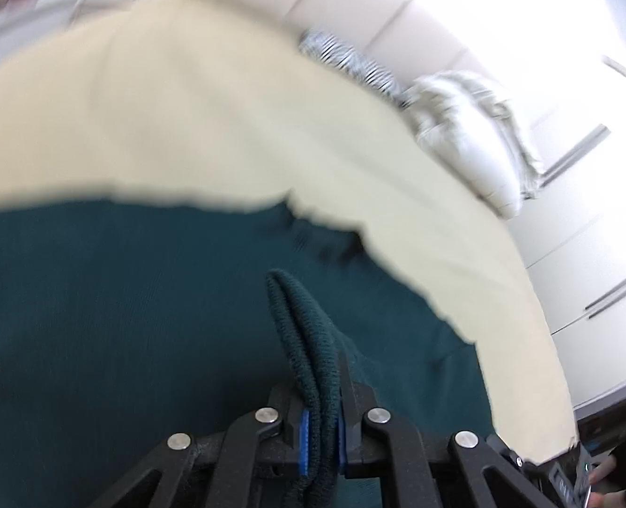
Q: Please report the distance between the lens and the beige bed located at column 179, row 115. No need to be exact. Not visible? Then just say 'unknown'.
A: 0.37 m
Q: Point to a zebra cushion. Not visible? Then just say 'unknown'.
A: column 343, row 58
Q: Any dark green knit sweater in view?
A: yes
